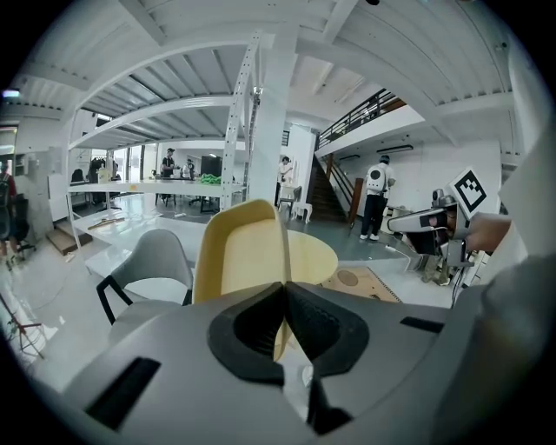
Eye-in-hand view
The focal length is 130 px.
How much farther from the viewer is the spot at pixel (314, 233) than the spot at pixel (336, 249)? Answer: 0.59 m
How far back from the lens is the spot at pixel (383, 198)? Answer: 2.26 m
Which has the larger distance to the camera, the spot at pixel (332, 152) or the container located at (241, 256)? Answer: The spot at pixel (332, 152)
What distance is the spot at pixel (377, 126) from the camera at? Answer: 2.27 m
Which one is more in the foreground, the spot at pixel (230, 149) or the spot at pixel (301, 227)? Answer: The spot at pixel (230, 149)
